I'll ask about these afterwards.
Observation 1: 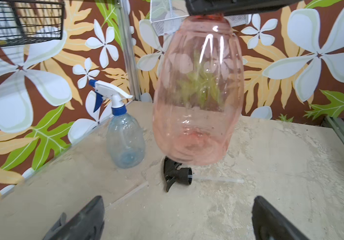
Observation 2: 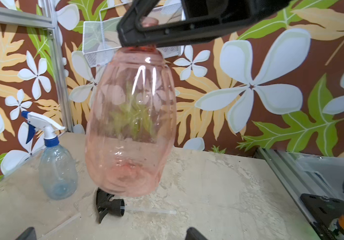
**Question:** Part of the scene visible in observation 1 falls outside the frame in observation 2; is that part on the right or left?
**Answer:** left

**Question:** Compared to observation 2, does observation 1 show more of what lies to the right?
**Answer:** no

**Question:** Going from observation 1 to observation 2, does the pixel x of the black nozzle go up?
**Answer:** no

